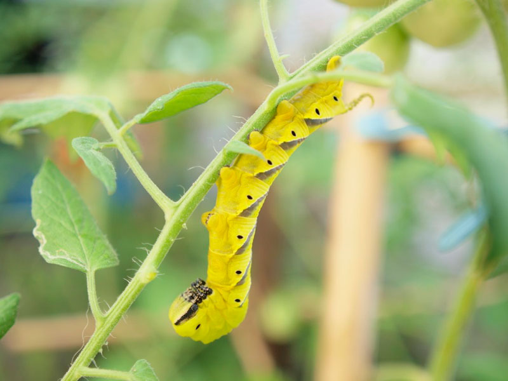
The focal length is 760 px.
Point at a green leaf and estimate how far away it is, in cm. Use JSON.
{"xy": [67, 225], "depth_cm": 20.4}
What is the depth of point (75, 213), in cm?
20.6
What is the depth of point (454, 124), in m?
0.154
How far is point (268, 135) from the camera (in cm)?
23.4
